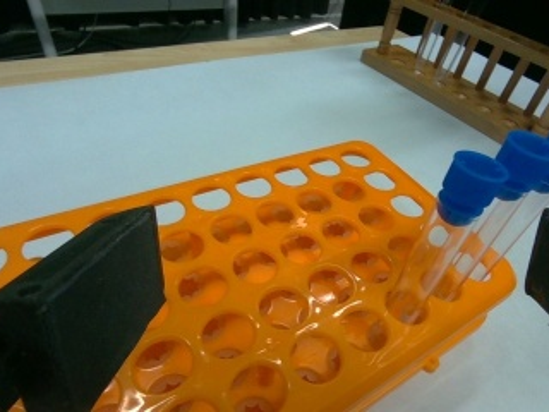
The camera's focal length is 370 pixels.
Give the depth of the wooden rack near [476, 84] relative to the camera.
roughly 40.9 centimetres
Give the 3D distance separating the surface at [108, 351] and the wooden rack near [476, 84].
roughly 46.0 centimetres
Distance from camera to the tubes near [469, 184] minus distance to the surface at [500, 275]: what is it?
roughly -6.1 centimetres
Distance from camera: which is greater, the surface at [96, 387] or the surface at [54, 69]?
the surface at [54, 69]
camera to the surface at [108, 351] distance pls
roughly 7.1 centimetres
